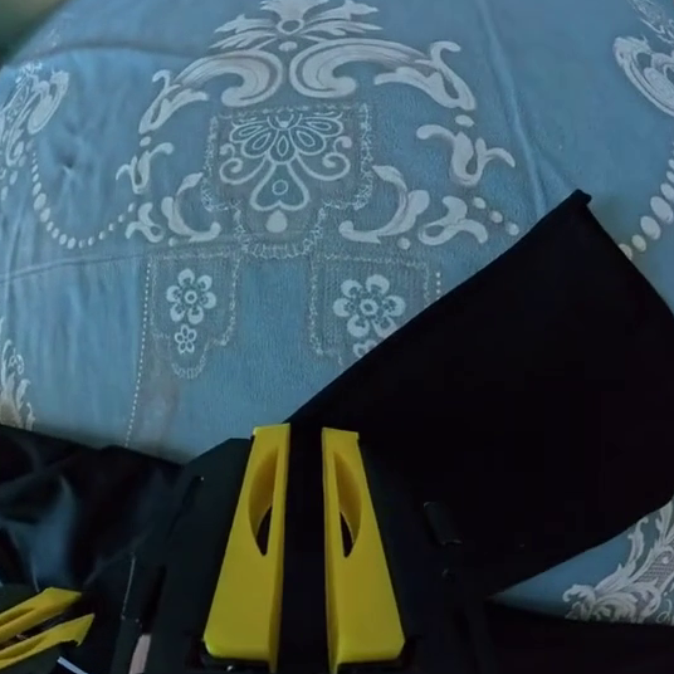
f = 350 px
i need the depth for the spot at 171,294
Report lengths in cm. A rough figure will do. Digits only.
24
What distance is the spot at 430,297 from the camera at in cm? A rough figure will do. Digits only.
22
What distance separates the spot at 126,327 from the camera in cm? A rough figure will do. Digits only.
25
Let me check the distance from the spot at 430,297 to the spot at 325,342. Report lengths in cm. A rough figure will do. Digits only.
7
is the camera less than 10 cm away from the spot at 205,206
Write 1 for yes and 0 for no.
0
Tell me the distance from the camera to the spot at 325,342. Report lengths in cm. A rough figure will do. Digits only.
22
